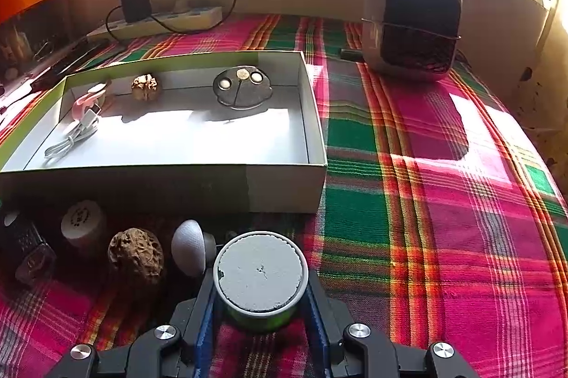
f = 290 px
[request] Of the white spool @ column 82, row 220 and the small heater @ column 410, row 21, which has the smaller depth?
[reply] The white spool.
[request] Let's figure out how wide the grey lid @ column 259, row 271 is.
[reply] 1.4 inches.
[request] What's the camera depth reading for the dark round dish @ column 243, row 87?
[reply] 8.3 inches.
